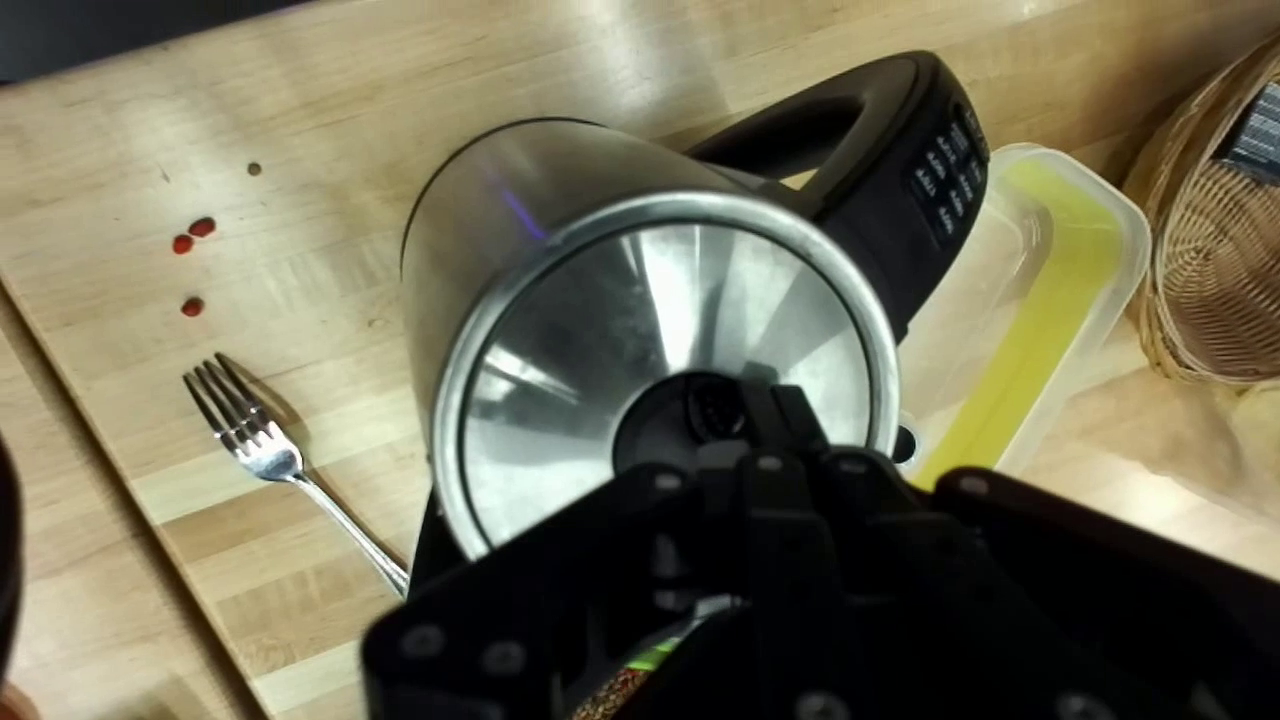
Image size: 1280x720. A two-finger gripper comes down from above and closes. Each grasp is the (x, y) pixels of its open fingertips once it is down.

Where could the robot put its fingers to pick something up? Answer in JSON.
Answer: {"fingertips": [[224, 468], [307, 418]]}

